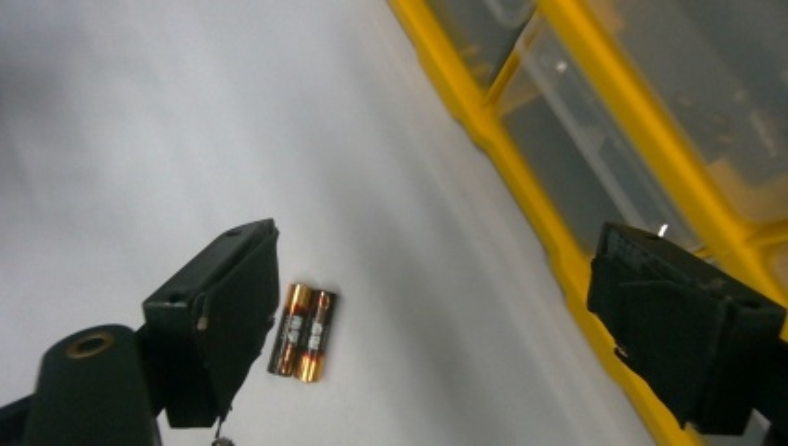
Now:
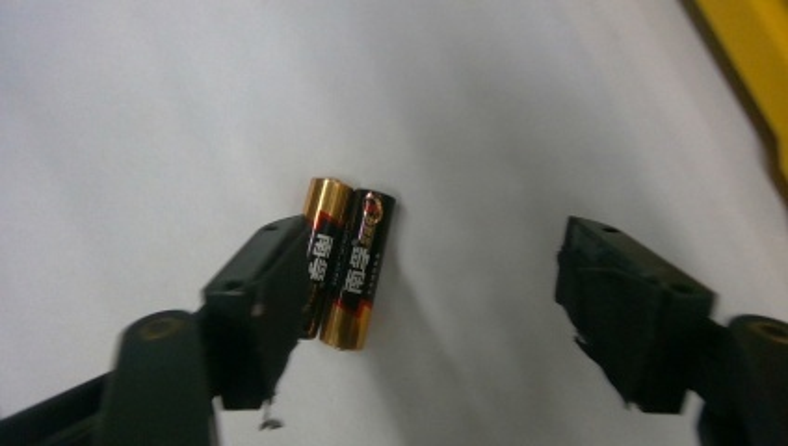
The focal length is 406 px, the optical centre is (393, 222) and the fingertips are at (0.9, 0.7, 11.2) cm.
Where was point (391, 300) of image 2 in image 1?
[336, 353]
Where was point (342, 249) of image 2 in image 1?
[307, 324]
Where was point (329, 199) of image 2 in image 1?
[300, 296]
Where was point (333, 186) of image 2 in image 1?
[302, 289]
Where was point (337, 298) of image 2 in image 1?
[304, 352]
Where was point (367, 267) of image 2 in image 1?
[321, 334]
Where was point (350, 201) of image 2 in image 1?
[311, 297]
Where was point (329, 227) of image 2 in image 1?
[300, 312]
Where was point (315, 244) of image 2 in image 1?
[292, 321]
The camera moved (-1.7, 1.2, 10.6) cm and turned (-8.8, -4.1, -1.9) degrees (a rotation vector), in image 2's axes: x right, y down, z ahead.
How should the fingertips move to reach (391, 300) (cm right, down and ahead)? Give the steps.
Same point in image 1: (336, 353)
Lens distortion: small
Corrected for the turn = (336, 353) rotated by (8.8, 4.1, 1.9) degrees = (364, 285)
Shift in x = 364 - 391 = -27 px
Pixels from centre = 364 - 393 = -29 px
Depth = (focal length · move right - pixels from centre · move ahead) / shift = (406 · (-1.7) - (-29) · 10.6) / (-27) = (-690.2 - (-307.4)) / (-27) = -382.8 / (-27) = 14.2 cm
Right of the camera = (x - centre x) · depth / focal length = (391 - 393) · 14.2 / 406 = -0.1 cm
Down from the camera = (y - centre y) · depth / focal length = (300 - 222) · 14.2 / 406 = 2.7 cm
From the fingertips = (right, down, depth) - fingertips = (-0.1, 2.7, 14.2) - (0.9, 0.7, 11.2) = (-1.0, 2.0, 3.0) cm
Between the fingers? no
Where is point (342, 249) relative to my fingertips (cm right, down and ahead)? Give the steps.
Same point in image 1: (307, 324)
Lens distortion: small
Corrected for the turn = (307, 324) rotated by (8.8, 4.1, 1.9) degrees = (337, 257)
Shift in y = 257 - 249 = 8 px, too small to triangulate
Estimated depth ≈ 12.5 cm
Right of the camera = (x - centre x) · depth / focal length = (342 - 393) · 12.5 / 406 = -1.6 cm
Down from the camera = (y - centre y) · depth / focal length = (249 - 222) · 12.5 / 406 = 0.8 cm
From the fingertips = (right, down, depth) - fingertips = (-1.6, 0.8, 12.5) - (0.9, 0.7, 11.2) = (-2.5, 0.1, 1.3) cm
Between the fingers? maybe
